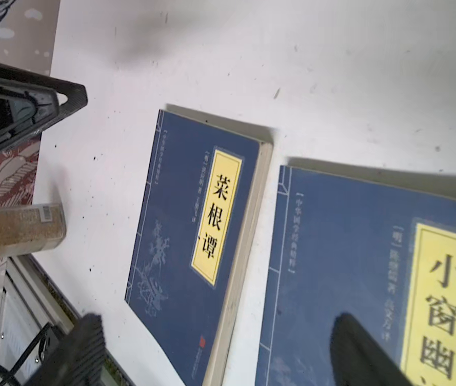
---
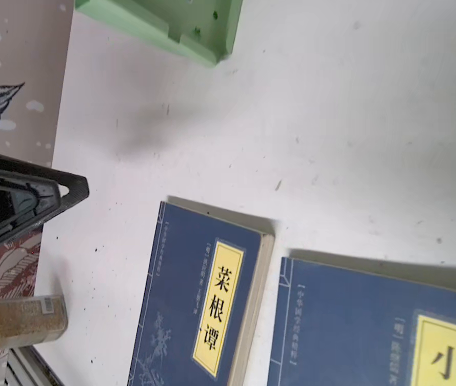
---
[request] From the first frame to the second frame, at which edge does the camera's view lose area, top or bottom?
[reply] bottom
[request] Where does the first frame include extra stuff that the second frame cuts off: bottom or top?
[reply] bottom
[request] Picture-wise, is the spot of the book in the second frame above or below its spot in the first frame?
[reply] below
